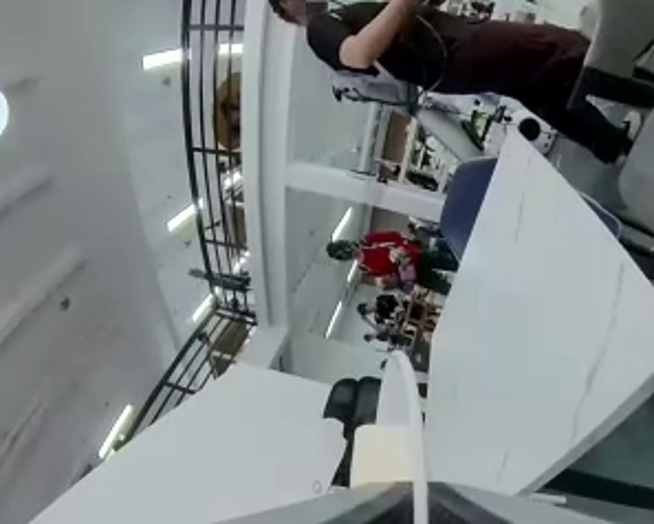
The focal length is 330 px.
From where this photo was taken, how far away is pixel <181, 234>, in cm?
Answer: 643.7cm or so.
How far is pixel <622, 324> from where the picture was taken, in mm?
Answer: Estimated at 161mm.
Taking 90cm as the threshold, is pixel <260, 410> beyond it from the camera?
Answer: Yes
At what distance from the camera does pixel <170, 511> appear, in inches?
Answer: It's 58.2in away.
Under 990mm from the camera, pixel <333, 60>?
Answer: No
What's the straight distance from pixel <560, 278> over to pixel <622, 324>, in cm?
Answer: 11.7cm or so.
